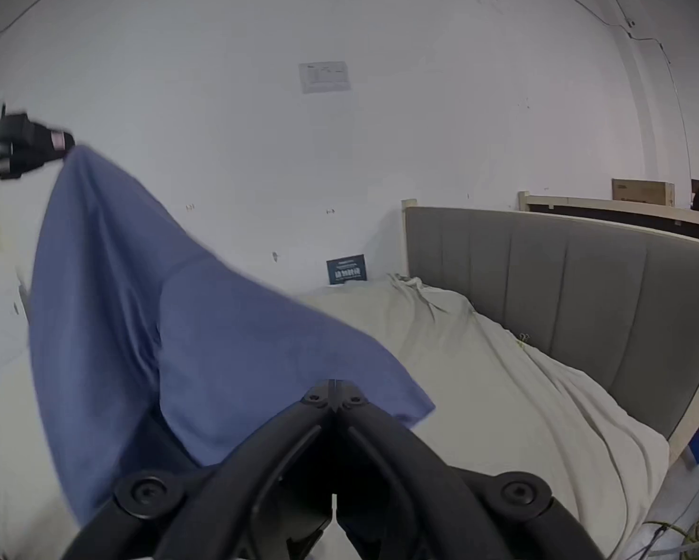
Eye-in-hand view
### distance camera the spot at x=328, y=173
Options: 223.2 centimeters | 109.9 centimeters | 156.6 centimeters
109.9 centimeters

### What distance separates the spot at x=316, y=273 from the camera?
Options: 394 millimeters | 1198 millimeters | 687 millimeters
1198 millimeters

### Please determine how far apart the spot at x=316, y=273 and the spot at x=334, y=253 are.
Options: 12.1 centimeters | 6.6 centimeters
12.1 centimeters

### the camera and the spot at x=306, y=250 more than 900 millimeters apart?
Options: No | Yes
Yes

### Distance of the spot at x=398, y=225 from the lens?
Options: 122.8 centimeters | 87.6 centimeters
122.8 centimeters

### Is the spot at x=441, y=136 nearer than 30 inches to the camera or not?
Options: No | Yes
No

